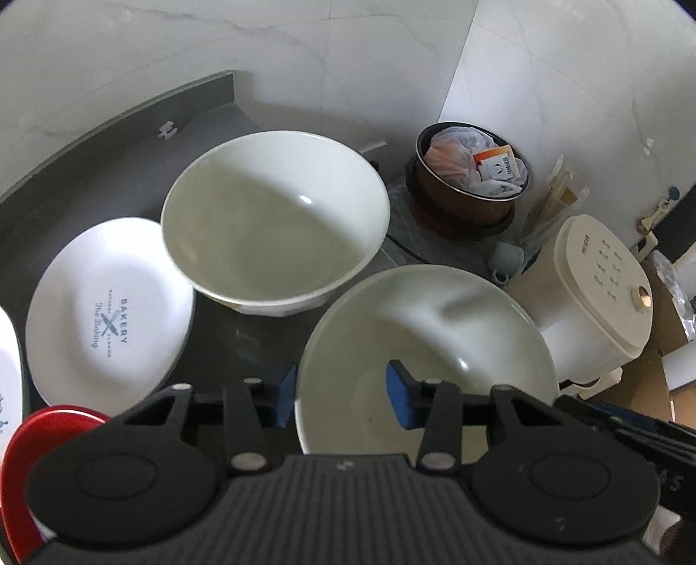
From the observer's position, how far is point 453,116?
717 mm

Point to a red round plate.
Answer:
[26,456]

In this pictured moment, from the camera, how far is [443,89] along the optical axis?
662mm

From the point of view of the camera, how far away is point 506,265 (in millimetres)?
549

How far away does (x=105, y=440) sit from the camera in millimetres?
55

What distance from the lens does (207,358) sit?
22.1 cm

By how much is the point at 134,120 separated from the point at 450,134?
55.8cm

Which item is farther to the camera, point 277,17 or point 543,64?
point 543,64

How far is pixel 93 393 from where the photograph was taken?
0.609 ft

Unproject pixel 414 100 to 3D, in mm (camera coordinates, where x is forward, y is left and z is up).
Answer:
(640, -168, 442)

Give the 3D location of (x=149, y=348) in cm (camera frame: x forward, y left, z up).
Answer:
(21.2, 14.7, -4.4)

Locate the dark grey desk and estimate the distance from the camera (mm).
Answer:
[131, 174], 301 mm

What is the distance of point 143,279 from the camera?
235 millimetres

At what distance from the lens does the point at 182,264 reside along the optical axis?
17.7 cm

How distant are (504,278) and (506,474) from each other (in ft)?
1.90

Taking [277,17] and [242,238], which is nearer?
[242,238]

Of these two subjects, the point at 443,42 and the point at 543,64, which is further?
the point at 443,42

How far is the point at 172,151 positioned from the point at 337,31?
12.43 inches

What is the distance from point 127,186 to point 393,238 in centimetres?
45.2
